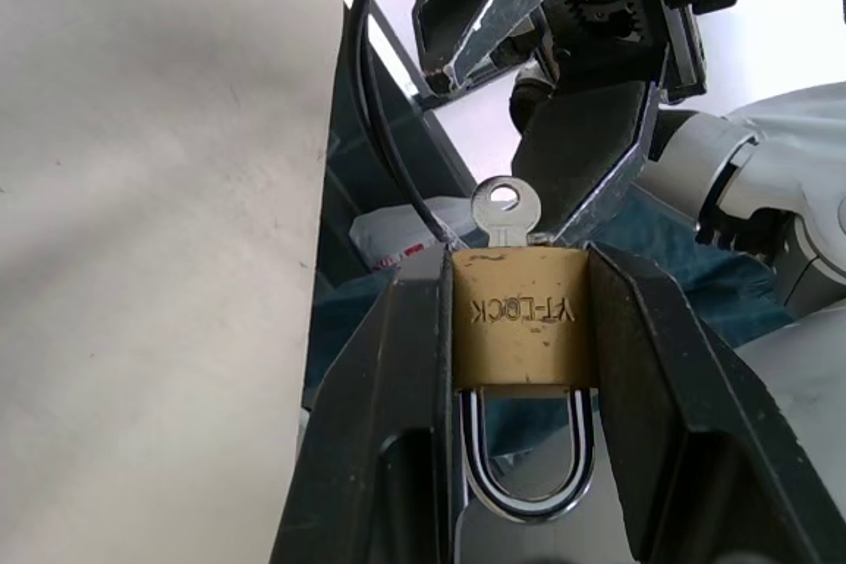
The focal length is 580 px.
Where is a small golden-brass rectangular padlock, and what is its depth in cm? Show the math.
Pixel: (521, 327)
Edge pixels: (520, 248), (525, 395)
Size in pixels = √((525 − 520)² + (395 − 248)²) = 147 px
Real size ≈ 2.2 cm
Distance from the camera = focal length × real size / size in pixels = 580 × 2.2 / 147 = 8.7 cm
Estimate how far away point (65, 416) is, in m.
0.173
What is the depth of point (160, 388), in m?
0.204
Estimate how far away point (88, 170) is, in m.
0.214
